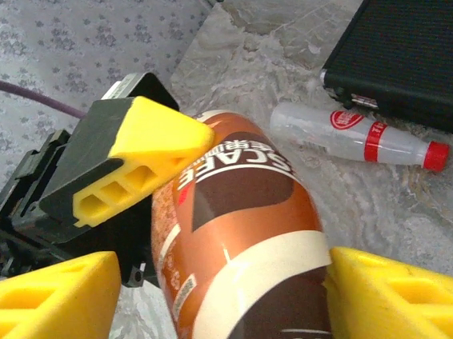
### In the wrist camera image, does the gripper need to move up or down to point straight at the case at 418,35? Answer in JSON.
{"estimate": "up"}

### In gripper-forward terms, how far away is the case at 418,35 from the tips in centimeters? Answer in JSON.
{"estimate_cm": 29.0}

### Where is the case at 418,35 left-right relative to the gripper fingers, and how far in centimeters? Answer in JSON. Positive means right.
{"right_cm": 22.0}

